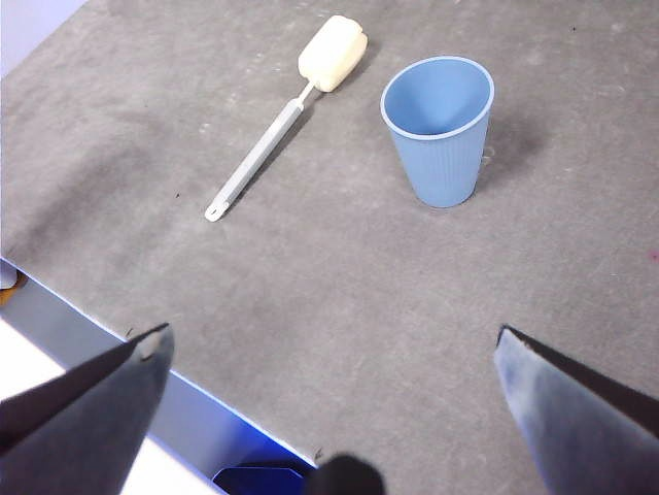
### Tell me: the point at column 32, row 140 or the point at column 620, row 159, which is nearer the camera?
the point at column 620, row 159

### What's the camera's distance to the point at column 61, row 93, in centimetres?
approximately 68.2 centimeters

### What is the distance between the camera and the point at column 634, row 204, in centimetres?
approximately 37.1 centimeters

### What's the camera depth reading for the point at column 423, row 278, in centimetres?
approximately 38.7 centimeters

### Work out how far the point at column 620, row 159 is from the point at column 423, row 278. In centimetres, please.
approximately 19.5 centimeters

